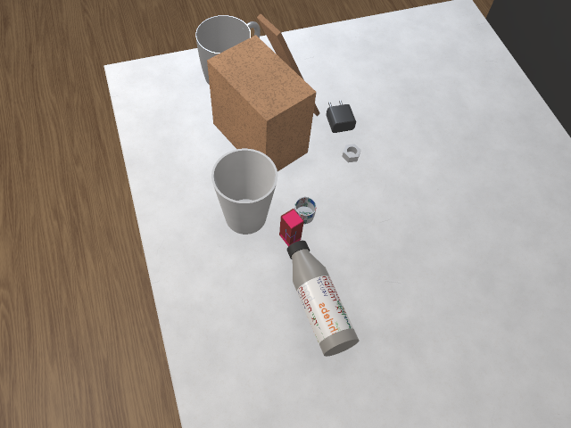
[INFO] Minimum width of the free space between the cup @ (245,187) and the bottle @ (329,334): 5.5 centimeters
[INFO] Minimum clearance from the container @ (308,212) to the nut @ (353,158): 10.8 centimeters
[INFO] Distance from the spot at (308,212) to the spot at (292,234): 7.1 centimeters
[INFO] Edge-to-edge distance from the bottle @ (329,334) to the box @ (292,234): 1.2 centimeters
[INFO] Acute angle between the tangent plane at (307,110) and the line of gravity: 0 deg
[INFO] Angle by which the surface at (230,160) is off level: 83 deg
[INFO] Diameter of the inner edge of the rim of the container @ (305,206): 3.0 centimeters
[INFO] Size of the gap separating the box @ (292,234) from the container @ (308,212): 1.4 centimeters
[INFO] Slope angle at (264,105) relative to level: 0 deg
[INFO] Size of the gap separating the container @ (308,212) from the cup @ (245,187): 3.8 centimeters
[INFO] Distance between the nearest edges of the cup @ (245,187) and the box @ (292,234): 2.1 centimeters
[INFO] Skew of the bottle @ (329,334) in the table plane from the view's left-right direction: 69 deg
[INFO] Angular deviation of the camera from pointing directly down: 30 deg
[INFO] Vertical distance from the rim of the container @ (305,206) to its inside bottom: 2.4 centimeters
